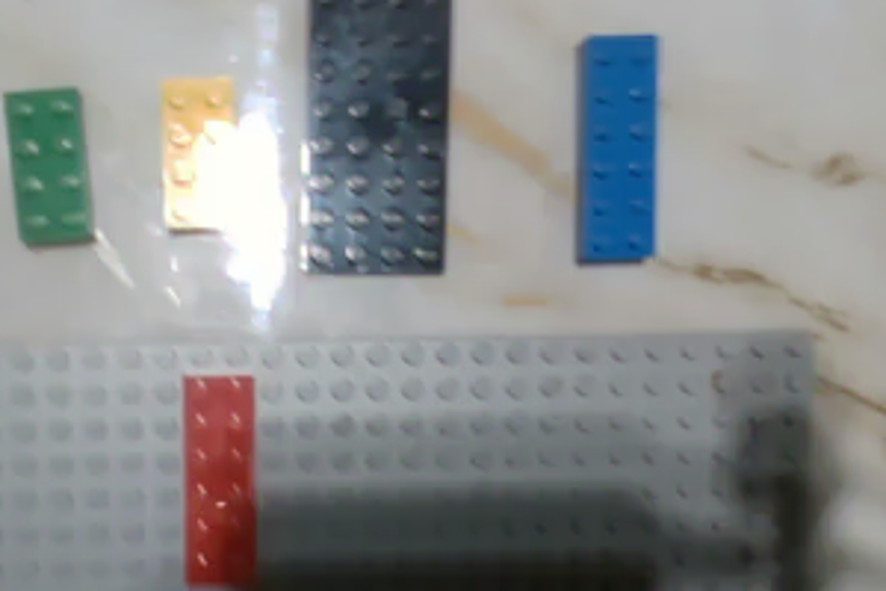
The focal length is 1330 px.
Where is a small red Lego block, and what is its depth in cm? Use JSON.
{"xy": [217, 394], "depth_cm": 31.5}
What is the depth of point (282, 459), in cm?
31.7
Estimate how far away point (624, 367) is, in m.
0.316
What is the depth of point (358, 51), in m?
0.307
